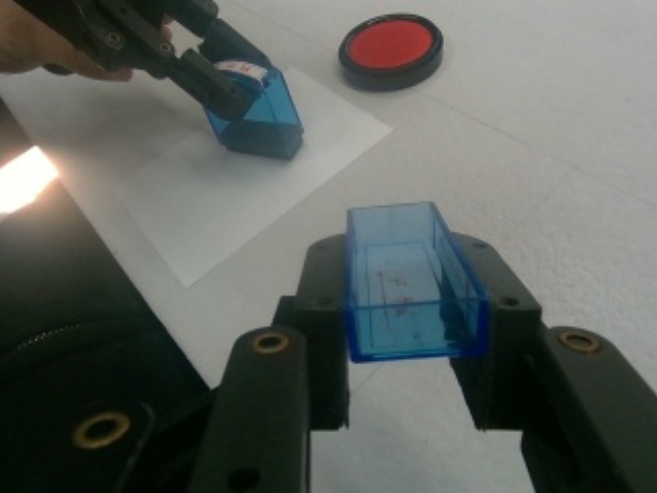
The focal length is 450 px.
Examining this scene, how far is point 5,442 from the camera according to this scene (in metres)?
0.195

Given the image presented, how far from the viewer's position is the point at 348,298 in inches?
3.16

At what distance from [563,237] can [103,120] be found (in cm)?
31.4

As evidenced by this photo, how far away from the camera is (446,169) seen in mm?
237

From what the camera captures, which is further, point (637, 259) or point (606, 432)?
point (637, 259)

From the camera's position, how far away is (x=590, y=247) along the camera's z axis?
19.3 centimetres

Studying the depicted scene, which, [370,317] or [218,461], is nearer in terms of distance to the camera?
[218,461]

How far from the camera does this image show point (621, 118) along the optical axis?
23.0 cm

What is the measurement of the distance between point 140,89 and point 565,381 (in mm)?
361

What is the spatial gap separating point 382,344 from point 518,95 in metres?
0.232

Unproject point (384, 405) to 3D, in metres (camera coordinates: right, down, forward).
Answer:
(0.023, 0.064, 0.177)

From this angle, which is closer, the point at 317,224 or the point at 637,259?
the point at 637,259

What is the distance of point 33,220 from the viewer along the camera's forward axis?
11.35 inches

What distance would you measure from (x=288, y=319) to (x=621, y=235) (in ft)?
0.594

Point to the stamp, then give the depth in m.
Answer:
[257,114], 0.254 m

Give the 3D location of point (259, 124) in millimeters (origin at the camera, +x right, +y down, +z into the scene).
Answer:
(-39, -70, 259)

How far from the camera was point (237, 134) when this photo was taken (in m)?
0.267

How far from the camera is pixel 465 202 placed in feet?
0.730
